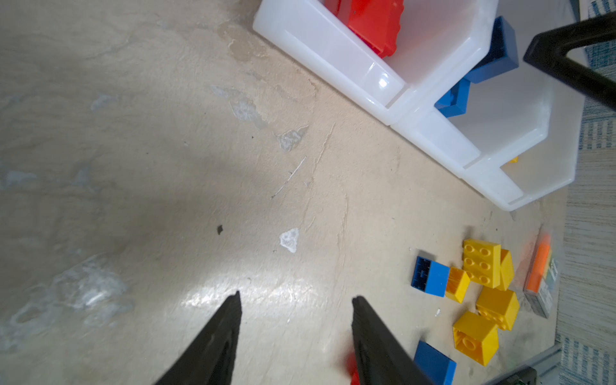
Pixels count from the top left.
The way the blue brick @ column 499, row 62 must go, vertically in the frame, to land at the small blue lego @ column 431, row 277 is down.
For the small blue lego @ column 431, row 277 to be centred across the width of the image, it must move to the left.
